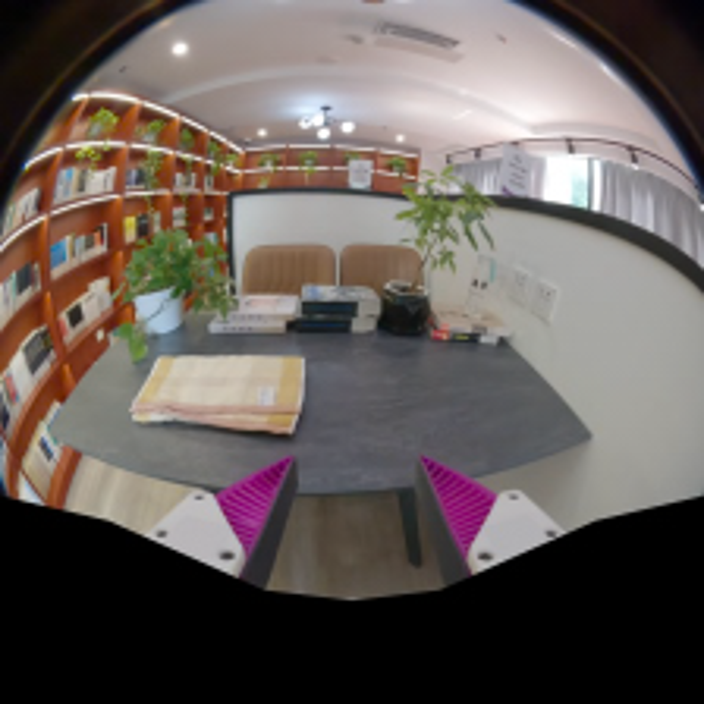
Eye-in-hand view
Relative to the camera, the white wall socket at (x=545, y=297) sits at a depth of 57.1 cm.
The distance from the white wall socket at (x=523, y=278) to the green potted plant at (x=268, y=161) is 487.6 cm.
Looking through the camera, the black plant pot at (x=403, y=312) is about 70.0 cm away.
